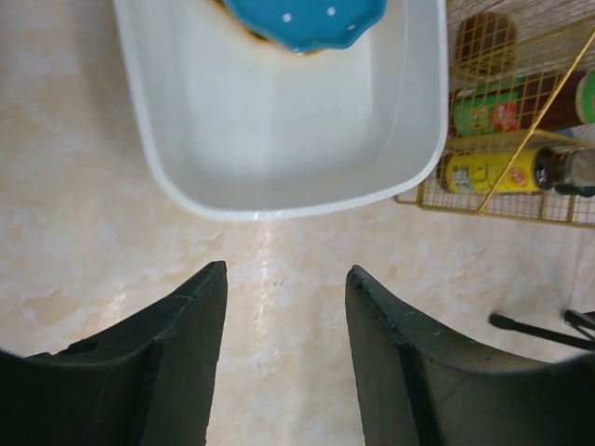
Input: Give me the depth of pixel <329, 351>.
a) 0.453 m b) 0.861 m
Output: a
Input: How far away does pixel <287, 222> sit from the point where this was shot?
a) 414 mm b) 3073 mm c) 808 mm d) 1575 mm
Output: a
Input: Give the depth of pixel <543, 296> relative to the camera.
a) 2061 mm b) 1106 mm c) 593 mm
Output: c
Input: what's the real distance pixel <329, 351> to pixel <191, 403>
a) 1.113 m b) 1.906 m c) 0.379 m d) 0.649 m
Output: c
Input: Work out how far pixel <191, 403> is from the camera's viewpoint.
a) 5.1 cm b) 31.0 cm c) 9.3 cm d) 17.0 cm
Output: c
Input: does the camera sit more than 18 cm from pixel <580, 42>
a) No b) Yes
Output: b
